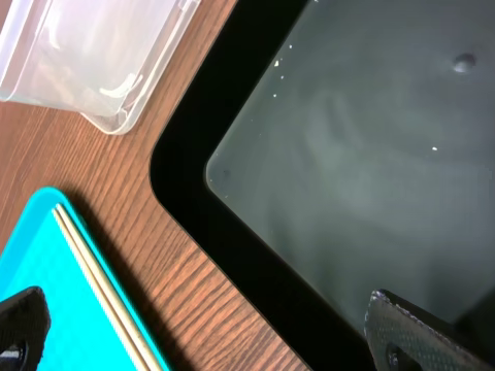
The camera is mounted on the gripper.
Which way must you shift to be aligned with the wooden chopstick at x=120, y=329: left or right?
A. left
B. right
A.
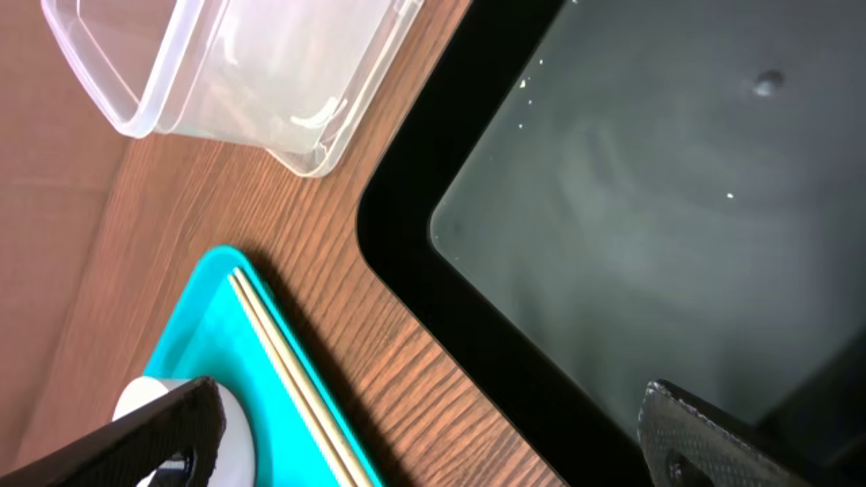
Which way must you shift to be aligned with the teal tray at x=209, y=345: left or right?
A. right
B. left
B.
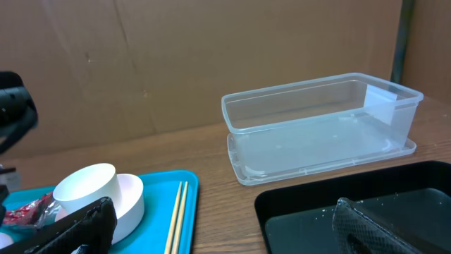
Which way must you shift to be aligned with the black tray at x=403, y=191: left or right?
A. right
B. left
A.
